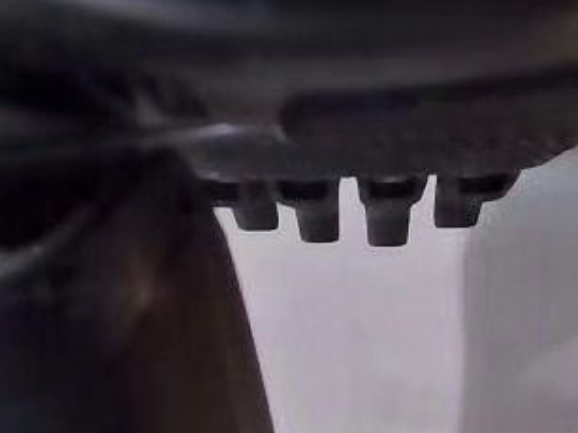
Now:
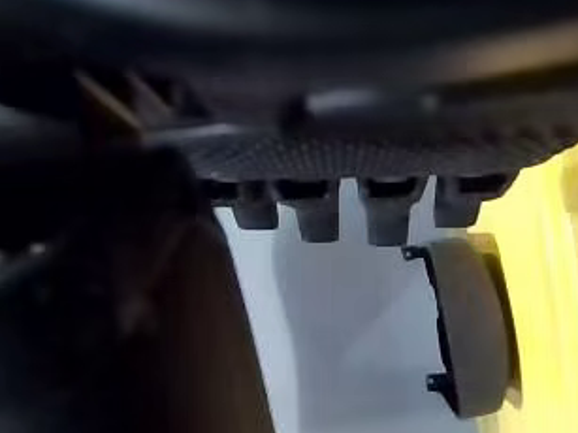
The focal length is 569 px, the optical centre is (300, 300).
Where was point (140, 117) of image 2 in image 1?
on the gripper
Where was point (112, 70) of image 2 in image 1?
on the gripper
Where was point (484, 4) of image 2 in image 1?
on the gripper
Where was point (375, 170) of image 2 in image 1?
on the gripper
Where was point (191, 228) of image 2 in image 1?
on the gripper
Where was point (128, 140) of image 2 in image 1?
on the gripper
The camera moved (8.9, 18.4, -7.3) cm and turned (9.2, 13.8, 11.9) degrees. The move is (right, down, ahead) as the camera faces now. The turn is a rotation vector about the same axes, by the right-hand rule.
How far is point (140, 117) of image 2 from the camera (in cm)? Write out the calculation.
Same point in image 1: it moves with the camera, so can't triangulate
Depth by eye ≈ 6.3 cm
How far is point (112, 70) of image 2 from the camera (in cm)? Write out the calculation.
Same point in image 1: it moves with the camera, so can't triangulate
Depth by eye ≈ 5.7 cm
